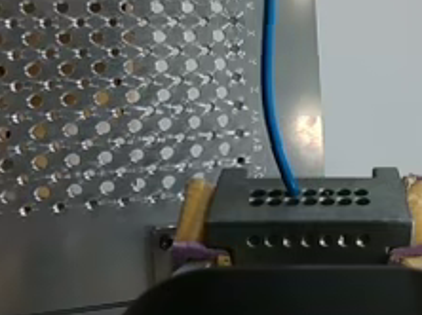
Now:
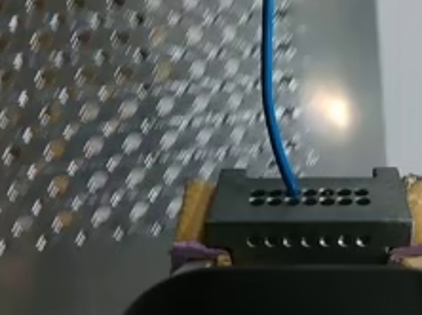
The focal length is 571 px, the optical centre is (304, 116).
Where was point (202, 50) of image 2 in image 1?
[166, 50]
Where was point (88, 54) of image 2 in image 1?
[69, 49]
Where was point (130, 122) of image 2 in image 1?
[103, 109]
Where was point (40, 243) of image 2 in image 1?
[22, 211]
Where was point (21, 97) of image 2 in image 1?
[12, 86]
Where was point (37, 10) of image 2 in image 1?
[28, 13]
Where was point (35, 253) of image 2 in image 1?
[18, 219]
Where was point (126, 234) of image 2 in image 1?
[96, 204]
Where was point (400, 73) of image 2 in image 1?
[339, 75]
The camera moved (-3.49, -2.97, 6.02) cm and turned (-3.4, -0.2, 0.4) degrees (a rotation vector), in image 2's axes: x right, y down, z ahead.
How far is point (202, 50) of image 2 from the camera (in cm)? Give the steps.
Match in image 1: (166, 50)
Lens distortion: small
Without the rotation = (166, 50) rotated by (3.4, 0.2, -0.4) degrees = (166, 16)
Shift in x = 166 - 202 = -36 px
Pixels from centre = 166 - 304 = -138 px
Depth = (focal length * move right - pixels from centre * move ahead) / shift = (571 * (-3.49) - (-138) * 6.02) / (-36) = (-1992.79 - (-830.76)) / (-36) = -1162.03 / (-36) = 32.3 cm
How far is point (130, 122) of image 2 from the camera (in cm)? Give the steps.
Match in image 1: (103, 109)
Lens distortion: small
Without the rotation = (103, 109) rotated by (3.4, 0.2, -0.4) degrees = (105, 76)
Shift in y = 76 - 122 = -46 px
Pixels from centre = 76 - 116 = -40 px
Depth = (focal length * move down - pixels from centre * move ahead) / shift = (571 * (-2.97) - (-40) * 6.02) / (-46) = (-1695.87 - (-240.8)) / (-46) = -1455.07 / (-46) = 31.6 cm
